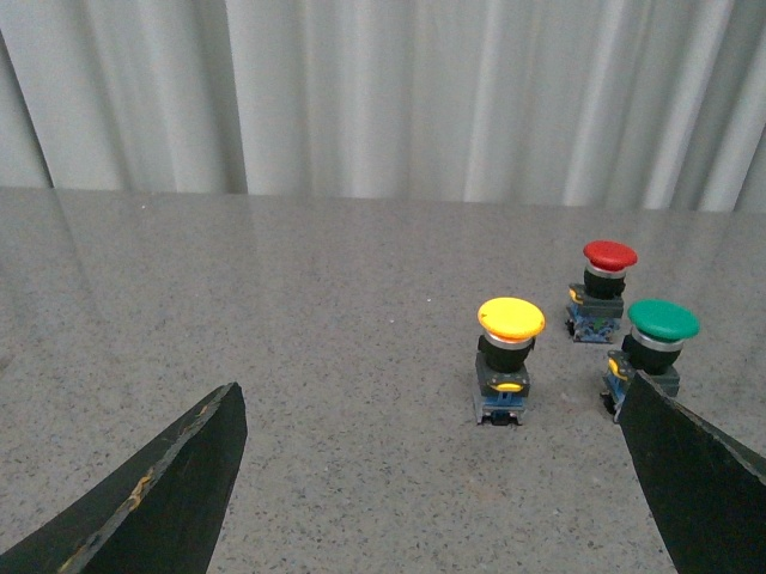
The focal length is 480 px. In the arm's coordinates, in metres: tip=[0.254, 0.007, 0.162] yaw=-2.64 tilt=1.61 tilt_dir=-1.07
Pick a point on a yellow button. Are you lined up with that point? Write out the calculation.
Yellow button: at (509, 317)
Where the gripper would land if it went straight down: below the picture
Error right in the picture ≈ 0.067 m
Error up in the picture ≈ 0.158 m
Picture right, in the arm's axes = (cos(yaw), sin(yaw)) = (cos(-2.64), sin(-2.64)) = (-0.877, -0.481)
Picture up, in the arm's axes = (-sin(yaw), cos(yaw)) = (0.481, -0.877)
Move = error right × picture right + error up × picture up = 0.067 × (-0.877, -0.481) + 0.158 × (0.481, -0.877) = (0.017, -0.171) m
New position = tip + move = (0.254, 0.007) + (0.017, -0.171) = (0.271, -0.164) m
Distance to move = √(0.017² + (-0.171)²) = 0.172 m
Lined up (within 0.02 m)? 0.172 ≥ 0.02, so no
